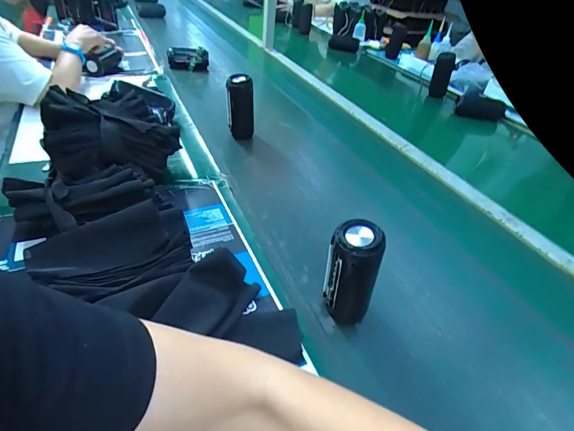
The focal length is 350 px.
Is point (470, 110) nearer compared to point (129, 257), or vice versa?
point (129, 257)

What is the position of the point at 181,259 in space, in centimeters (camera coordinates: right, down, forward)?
(-14.3, 5.9, 47.0)

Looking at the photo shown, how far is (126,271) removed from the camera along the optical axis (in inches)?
17.63

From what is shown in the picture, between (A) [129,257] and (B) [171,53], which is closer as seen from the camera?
(A) [129,257]

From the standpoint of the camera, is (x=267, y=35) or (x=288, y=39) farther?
(x=288, y=39)

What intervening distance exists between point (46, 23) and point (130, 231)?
0.93 meters

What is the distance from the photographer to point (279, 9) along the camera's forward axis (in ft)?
5.11

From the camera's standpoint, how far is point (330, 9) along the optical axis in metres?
1.71

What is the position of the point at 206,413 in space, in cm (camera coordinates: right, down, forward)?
(-5.1, 12.4, 21.8)

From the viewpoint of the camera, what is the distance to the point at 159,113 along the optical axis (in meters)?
0.74

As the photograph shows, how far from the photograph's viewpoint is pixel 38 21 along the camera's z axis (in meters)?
1.04

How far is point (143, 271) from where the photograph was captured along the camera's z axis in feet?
1.49

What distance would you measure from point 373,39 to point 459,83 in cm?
53.7

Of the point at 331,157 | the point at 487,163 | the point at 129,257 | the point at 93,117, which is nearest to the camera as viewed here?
the point at 129,257

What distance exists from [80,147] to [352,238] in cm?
42.6

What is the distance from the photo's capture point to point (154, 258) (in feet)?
1.52

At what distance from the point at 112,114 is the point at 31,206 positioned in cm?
21.7

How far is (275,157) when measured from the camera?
844mm

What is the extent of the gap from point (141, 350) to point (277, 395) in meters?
0.10

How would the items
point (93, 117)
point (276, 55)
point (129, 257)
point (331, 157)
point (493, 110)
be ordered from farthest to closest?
point (276, 55)
point (493, 110)
point (331, 157)
point (93, 117)
point (129, 257)

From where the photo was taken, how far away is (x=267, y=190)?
712mm

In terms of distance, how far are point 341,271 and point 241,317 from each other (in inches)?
5.65

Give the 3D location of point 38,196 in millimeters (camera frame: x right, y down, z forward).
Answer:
(-339, -26, 473)
